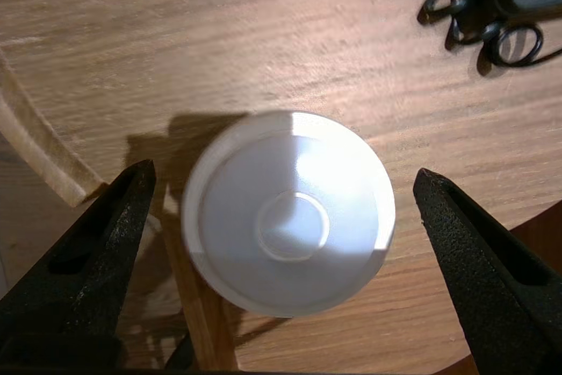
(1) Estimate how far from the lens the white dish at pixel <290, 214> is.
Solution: Estimated at 0.122 m.
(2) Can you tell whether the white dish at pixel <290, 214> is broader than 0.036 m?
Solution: yep
